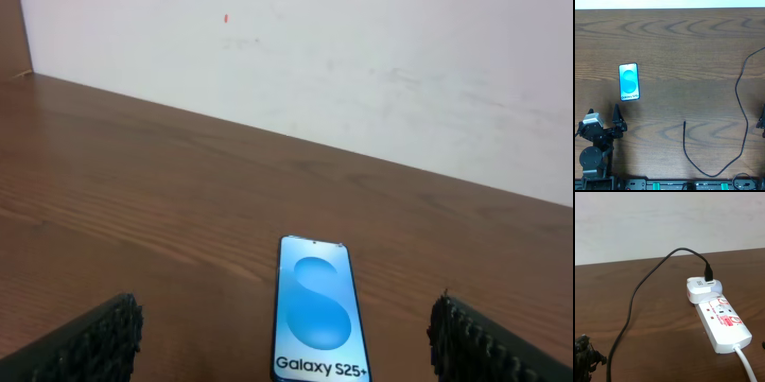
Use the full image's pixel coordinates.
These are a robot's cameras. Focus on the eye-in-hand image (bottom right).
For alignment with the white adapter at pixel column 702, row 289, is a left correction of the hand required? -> no
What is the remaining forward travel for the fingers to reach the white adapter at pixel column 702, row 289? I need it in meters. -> 0.239
